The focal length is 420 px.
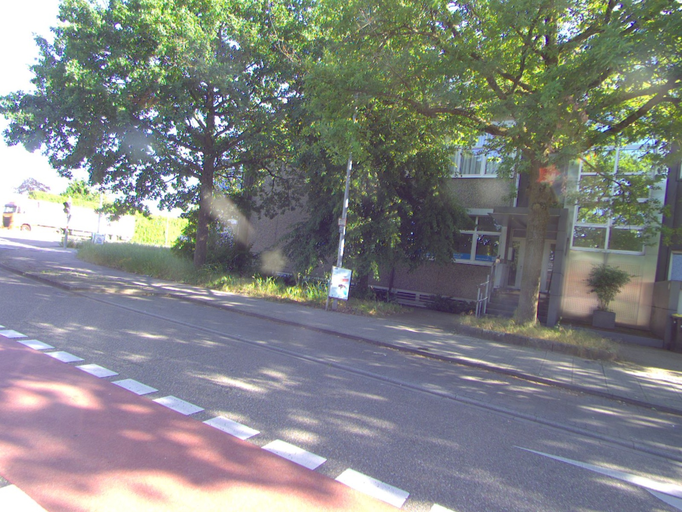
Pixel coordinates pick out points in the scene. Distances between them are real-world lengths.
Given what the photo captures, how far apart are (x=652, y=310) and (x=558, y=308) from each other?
418 centimetres

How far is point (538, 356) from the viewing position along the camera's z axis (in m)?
8.95

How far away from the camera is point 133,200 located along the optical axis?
60.8 feet

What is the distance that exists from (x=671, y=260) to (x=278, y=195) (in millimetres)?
16880

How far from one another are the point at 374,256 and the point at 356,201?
1835mm

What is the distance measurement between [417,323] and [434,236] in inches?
172

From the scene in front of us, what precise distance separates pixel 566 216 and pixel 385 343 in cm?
929

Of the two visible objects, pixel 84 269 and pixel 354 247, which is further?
pixel 84 269

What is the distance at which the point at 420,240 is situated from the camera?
49.8ft

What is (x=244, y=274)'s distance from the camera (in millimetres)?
18934

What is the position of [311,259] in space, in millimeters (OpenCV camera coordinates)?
(-1023, 105, 14278)

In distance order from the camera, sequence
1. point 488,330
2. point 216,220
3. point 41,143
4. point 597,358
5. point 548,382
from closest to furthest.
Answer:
point 548,382, point 597,358, point 488,330, point 41,143, point 216,220

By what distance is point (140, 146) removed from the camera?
45.8ft

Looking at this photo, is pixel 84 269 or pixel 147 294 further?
pixel 84 269

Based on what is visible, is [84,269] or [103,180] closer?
[84,269]

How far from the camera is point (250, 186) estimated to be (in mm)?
21053

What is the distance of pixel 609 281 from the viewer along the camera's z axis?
14407mm

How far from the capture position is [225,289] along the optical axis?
1356 cm

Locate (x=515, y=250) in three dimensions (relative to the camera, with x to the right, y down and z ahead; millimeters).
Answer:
(7655, -232, 18916)

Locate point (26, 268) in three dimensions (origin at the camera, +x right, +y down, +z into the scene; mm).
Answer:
(-10625, 395, 13753)

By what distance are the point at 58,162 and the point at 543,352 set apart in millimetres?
16483

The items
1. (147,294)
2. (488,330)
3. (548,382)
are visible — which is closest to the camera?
(548,382)

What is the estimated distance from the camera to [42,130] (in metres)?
12.8
